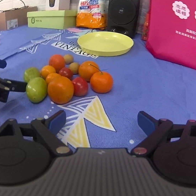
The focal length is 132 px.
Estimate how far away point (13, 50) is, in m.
0.40
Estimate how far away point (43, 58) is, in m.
0.36
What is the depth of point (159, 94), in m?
0.26
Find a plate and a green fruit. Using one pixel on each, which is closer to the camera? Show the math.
Plate: at (105, 43), depth ≈ 46.3 cm
Green fruit: at (36, 89), depth ≈ 20.8 cm
Compare the depths: 20.8 < 46.3
Answer: green fruit
